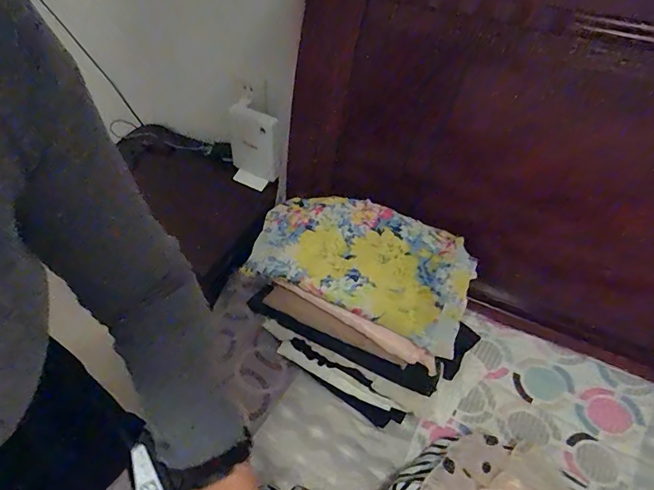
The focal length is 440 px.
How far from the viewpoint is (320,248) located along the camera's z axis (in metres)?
0.684

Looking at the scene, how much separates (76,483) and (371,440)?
18.14 inches

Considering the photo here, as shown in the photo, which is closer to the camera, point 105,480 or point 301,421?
point 105,480

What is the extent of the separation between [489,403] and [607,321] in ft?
0.828

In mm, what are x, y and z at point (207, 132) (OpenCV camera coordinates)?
(-297, -278, 1059)

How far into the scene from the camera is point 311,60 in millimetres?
839

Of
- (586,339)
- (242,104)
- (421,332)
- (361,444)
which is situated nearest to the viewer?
(421,332)

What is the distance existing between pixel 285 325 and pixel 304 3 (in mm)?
566

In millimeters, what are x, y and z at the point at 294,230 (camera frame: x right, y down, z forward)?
(-55, -23, 716)

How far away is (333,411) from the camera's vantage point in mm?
766

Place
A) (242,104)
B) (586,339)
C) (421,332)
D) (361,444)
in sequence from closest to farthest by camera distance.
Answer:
(421,332), (361,444), (586,339), (242,104)

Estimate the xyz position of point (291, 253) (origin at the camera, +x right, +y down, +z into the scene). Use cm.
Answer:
(-5.8, 1.3, 68.9)

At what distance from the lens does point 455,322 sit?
0.629 metres

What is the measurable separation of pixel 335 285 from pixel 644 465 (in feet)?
1.922

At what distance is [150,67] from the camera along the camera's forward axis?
1.040 m

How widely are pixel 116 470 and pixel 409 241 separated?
1.846 feet

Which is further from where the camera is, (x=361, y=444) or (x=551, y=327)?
(x=551, y=327)

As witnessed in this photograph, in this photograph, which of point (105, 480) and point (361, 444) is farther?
point (361, 444)

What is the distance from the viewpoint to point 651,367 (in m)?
0.804

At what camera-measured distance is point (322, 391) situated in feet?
2.580

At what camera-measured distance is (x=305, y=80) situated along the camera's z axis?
0.891 m

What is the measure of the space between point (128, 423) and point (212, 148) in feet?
2.171

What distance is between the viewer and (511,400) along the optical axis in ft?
2.602
